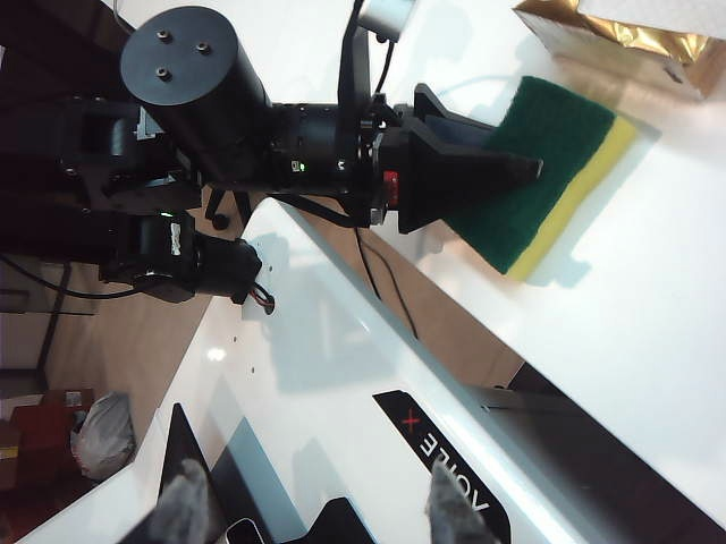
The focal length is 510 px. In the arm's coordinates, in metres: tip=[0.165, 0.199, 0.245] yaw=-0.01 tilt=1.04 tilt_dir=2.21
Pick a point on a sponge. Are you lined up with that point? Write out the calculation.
Sponge: at (557, 170)
Going straight down, the gripper lands at: (689, 420)
Offset right in the image ≈ -0.042 m
Offset up in the image ≈ 0.130 m
Image right, in the arm's axes = (cos(yaw), sin(yaw)) = (cos(-0.01), sin(-0.01)) = (1.000, -0.010)
Image up, in the arm's axes = (-sin(yaw), cos(yaw)) = (0.010, 1.000)
Move = offset right · image right + offset up · image up = -0.042 · (1.000, -0.010) + 0.130 · (0.010, 1.000) = (-0.041, 0.130) m
New position = tip + move = (0.165, 0.199) + (-0.041, 0.130) = (0.124, 0.329) m
Distance to move = √((-0.041)² + 0.130²) = 0.136 m
Lined up (within 0.02 m)? 0.136 ≥ 0.02, so no
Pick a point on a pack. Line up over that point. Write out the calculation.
Pack: at (613, 33)
Going straight down, the gripper lands at: (689, 420)
Offset right in the image ≈ 0.002 m
Offset up in the image ≈ 0.174 m
Image right, in the arm's axes = (cos(yaw), sin(yaw)) = (cos(-0.01), sin(-0.01)) = (1.000, -0.010)
Image up, in the arm's axes = (-sin(yaw), cos(yaw)) = (0.010, 1.000)
Move = offset right · image right + offset up · image up = 0.002 · (1.000, -0.010) + 0.174 · (0.010, 1.000) = (0.004, 0.174) m
New position = tip + move = (0.165, 0.199) + (0.004, 0.174) = (0.169, 0.373) m
Distance to move = √(0.004² + 0.174²) = 0.174 m
Already lined up (within 0.02 m)? 0.174 ≥ 0.02, so no
